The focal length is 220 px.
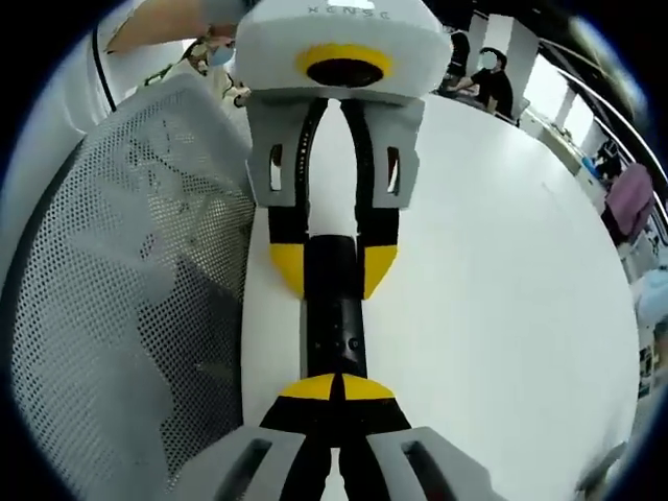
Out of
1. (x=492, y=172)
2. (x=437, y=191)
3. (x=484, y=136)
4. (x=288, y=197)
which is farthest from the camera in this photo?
(x=484, y=136)

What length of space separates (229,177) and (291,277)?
0.457ft

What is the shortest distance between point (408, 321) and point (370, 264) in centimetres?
5.9

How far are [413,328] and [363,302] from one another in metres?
0.044

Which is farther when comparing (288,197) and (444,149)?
(444,149)

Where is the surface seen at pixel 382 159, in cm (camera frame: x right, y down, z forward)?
(2.4, -5.5, 10.2)

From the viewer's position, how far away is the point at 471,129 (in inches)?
14.59

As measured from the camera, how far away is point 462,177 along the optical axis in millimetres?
256

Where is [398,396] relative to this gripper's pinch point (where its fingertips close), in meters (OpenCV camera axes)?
(0.032, 0.036, 0.004)

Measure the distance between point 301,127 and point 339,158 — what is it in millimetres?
176

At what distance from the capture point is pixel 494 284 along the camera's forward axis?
0.178 m

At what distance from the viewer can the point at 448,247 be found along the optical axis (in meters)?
0.194

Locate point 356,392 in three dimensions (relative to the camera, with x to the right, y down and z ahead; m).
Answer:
(0.009, 0.053, 0.081)

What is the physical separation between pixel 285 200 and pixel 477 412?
0.211 meters

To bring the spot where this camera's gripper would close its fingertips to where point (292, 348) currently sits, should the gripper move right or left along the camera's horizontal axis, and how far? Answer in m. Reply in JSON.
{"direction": "left", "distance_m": 0.041}

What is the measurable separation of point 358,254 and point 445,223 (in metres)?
0.126

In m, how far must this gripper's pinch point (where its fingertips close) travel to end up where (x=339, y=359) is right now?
0.010

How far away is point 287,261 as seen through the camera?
0.138 metres

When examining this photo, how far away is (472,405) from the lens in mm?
125

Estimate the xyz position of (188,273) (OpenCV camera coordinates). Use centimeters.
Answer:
(-11.5, 0.6, 14.4)

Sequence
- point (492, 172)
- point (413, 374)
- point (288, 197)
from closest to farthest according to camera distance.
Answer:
point (288, 197) → point (413, 374) → point (492, 172)

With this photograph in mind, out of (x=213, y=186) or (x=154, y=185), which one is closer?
(x=154, y=185)

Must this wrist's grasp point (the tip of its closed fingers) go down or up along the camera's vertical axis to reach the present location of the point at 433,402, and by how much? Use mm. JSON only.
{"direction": "down", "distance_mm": 45}

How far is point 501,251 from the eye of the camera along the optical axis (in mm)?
199

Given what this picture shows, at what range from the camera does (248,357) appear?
13.8 cm

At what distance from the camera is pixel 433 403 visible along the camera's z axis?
0.128m

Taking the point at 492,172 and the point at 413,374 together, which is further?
the point at 492,172
